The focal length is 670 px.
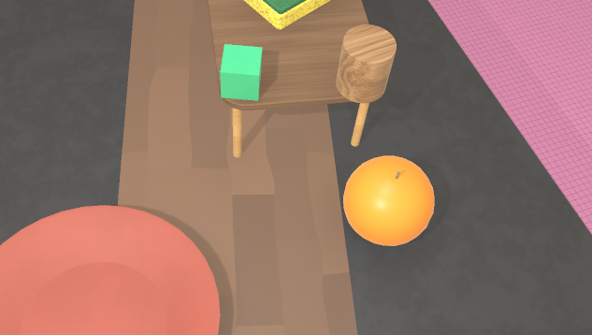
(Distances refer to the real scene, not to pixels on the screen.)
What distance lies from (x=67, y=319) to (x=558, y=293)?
16.23 inches

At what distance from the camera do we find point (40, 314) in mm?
530

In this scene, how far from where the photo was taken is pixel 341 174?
631 millimetres

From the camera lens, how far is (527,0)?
73.32 inches

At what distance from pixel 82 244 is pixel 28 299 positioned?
6.0cm

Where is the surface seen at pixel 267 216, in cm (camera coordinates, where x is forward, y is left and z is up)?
(60.0, 2.5, -4.4)

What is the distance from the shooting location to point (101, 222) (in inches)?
22.18

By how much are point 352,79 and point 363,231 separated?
4.99 inches

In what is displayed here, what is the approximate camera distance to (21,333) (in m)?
0.52

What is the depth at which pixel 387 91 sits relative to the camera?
0.69 meters

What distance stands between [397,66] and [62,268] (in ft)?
1.29

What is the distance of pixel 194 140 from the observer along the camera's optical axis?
25.22 inches

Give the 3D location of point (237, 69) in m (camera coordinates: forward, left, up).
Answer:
(0.529, 0.047, 0.078)

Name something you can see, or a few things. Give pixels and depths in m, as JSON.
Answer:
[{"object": "plate", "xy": [88, 310], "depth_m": 0.535}, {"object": "cylinder", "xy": [365, 63], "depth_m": 0.520}, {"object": "block", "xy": [240, 72], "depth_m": 0.528}]

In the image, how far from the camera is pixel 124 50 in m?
0.70
